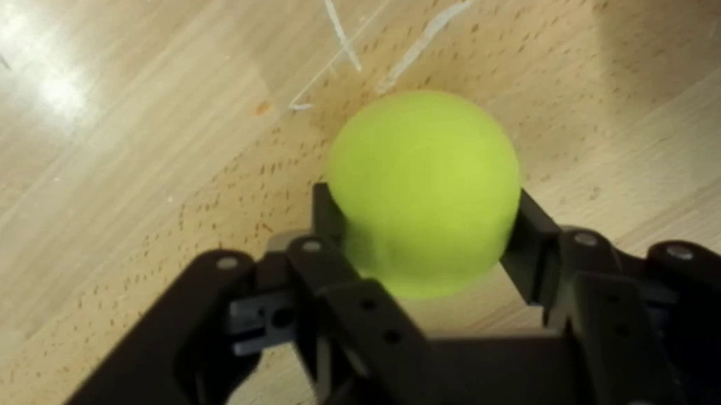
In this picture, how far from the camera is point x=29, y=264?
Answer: It's 8.1 inches away.
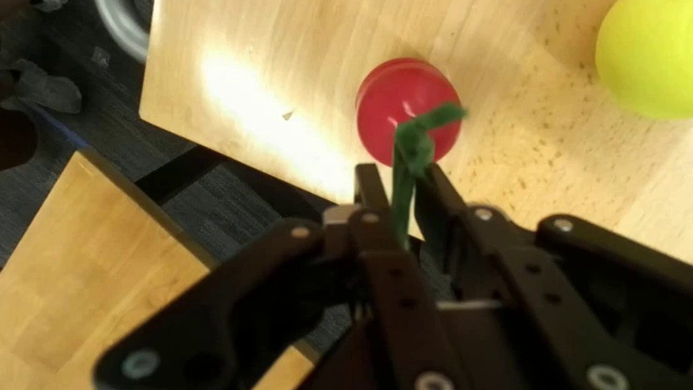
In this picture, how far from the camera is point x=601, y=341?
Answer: It's 3.0 inches away.
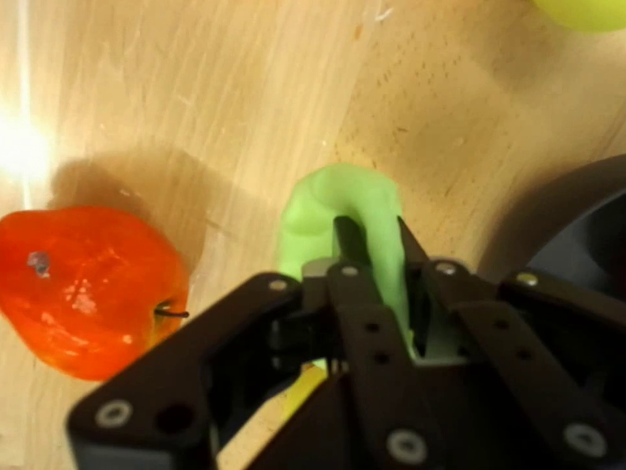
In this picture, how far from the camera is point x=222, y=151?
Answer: It's 9.2 inches away.
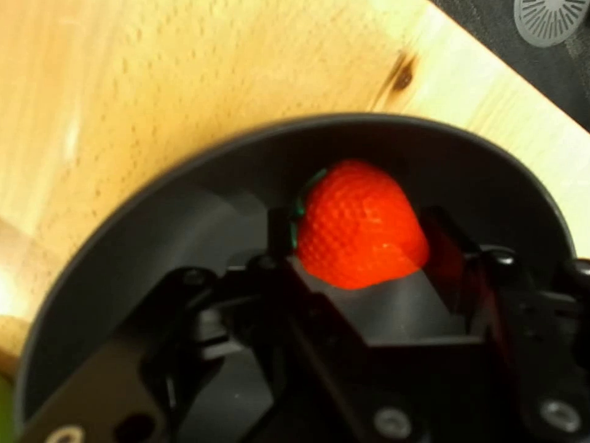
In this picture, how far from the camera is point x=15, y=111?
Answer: It's 5.6 inches away.
